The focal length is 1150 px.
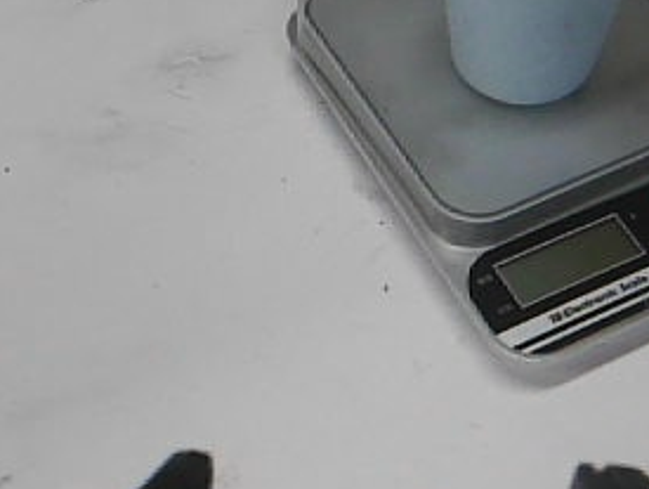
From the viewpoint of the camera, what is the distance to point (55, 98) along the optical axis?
1.667 feet

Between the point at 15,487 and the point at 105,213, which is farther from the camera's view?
the point at 105,213

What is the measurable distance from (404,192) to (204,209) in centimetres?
8.4

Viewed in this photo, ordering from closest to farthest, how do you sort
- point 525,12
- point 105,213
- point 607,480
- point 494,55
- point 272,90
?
point 607,480, point 525,12, point 494,55, point 105,213, point 272,90

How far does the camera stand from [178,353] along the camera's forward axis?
427 mm

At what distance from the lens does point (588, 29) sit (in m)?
0.411

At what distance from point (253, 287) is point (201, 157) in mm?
71

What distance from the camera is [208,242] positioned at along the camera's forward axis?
45.7 centimetres

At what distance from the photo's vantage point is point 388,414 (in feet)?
1.337

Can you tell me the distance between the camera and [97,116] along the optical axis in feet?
1.642

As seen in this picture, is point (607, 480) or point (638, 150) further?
point (638, 150)

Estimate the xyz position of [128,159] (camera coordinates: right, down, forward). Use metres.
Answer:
(-0.080, -0.035, 0.485)

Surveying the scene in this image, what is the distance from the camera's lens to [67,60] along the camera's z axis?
0.522m

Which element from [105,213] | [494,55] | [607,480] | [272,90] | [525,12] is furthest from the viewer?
[272,90]

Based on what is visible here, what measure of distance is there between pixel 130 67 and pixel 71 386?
16.1cm

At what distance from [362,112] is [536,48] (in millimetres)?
75

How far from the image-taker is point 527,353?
39.9 centimetres

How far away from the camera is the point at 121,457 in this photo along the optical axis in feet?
1.319

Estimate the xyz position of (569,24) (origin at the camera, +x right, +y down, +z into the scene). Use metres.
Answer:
(0.086, -0.077, 0.403)

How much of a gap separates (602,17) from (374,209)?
4.62 inches

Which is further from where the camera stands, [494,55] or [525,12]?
[494,55]

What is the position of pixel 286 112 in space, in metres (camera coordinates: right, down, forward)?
(-0.016, -0.056, 0.499)

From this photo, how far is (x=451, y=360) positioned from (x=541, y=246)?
53mm
